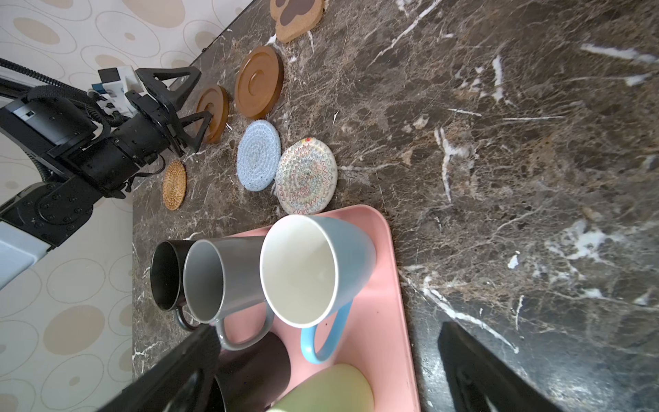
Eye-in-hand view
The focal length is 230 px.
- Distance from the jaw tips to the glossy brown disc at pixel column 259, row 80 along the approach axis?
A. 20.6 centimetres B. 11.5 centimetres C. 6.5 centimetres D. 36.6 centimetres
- D.
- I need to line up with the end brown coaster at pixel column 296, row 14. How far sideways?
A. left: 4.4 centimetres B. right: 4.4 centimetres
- A.
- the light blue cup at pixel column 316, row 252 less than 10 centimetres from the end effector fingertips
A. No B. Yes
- A.
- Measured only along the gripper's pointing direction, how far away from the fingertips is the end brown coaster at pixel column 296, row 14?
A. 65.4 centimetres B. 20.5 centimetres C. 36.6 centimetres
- C.
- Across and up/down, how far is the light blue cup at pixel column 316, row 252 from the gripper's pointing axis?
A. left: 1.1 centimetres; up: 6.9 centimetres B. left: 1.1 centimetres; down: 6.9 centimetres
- B.
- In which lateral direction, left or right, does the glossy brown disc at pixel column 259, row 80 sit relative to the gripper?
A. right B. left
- B.
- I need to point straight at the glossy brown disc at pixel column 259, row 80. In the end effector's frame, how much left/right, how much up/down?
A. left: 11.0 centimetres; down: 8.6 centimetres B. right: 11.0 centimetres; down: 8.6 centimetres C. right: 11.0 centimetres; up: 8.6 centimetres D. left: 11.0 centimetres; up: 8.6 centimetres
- D.
